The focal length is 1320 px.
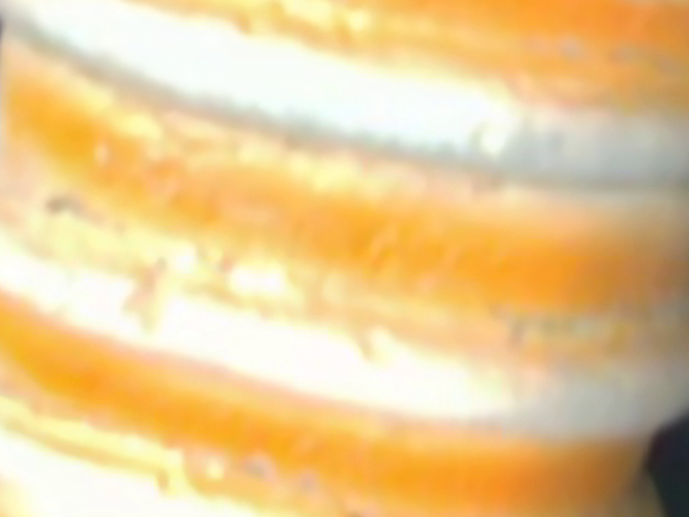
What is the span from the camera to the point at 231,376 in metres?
0.093

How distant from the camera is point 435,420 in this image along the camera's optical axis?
0.307ft

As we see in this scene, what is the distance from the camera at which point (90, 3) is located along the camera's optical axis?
0.089 m

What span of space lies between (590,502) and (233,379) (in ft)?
0.097

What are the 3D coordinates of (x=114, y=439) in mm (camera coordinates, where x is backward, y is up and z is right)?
(-96, -13, -17)

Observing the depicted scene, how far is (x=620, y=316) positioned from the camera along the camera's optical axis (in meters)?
0.097

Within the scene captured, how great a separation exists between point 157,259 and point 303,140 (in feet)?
0.045

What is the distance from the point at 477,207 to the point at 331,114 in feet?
0.040

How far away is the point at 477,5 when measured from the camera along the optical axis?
87 mm

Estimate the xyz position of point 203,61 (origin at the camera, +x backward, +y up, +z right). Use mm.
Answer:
(-87, 13, -9)

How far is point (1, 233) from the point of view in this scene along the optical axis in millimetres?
97

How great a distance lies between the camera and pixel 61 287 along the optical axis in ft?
0.309

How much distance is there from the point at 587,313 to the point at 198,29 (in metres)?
0.034

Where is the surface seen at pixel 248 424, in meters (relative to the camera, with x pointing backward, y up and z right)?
(-0.094, -0.012, -0.007)

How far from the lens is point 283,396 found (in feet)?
0.305

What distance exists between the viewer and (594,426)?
97mm
